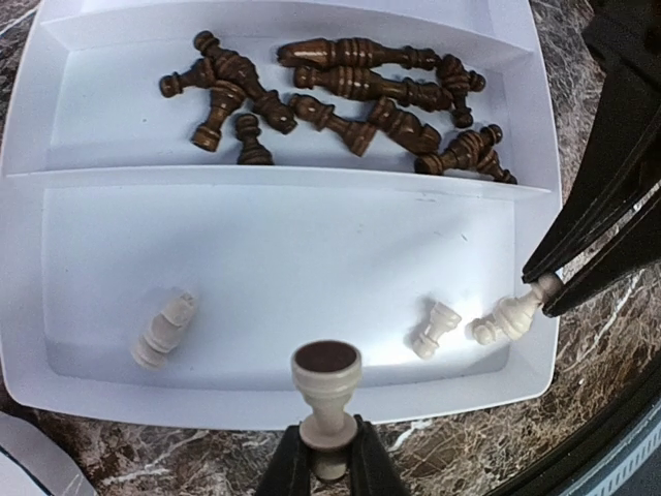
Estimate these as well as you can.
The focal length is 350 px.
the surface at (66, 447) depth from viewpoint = 14.6 centimeters
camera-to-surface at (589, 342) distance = 19.4 centimeters
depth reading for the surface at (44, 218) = 14.3 centimeters
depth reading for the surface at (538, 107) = 15.4 centimeters
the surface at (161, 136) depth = 15.2 centimeters
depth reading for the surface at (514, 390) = 15.2 centimeters
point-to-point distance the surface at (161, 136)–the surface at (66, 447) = 18.3 centimeters
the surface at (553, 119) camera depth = 14.5 centimeters
